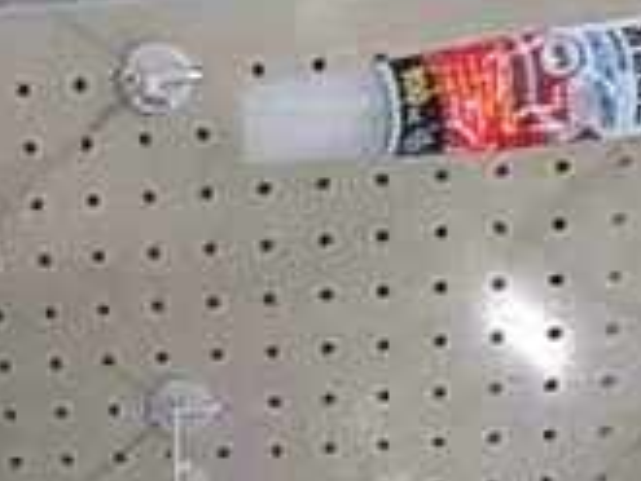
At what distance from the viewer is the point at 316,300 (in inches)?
17.47

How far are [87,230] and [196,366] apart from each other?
93mm

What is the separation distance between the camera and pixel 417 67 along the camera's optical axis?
0.33 metres

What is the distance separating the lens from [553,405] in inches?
18.77

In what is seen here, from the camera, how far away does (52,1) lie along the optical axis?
418mm

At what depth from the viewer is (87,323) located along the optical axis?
1.408ft

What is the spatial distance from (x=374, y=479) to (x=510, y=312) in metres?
0.12

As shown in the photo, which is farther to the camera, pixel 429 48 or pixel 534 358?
pixel 534 358

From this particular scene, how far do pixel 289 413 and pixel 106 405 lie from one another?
0.10m

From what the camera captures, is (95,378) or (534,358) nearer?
(95,378)

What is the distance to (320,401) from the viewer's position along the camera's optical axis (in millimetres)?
457

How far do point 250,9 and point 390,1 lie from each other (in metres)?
0.07

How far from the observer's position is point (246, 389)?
1.475 feet

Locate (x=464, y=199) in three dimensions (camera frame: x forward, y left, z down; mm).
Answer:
(443, -67, -19)

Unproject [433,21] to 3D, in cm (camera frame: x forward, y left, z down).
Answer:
(42.0, -4.9, -10.2)

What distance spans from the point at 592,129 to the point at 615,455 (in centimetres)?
22.3

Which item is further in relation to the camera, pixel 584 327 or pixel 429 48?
pixel 584 327

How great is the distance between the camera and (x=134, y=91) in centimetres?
40.4

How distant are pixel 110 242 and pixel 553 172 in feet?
0.72

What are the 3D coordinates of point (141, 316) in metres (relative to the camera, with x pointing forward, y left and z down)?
(0.432, 0.093, 0.040)

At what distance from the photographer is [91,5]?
0.40 m
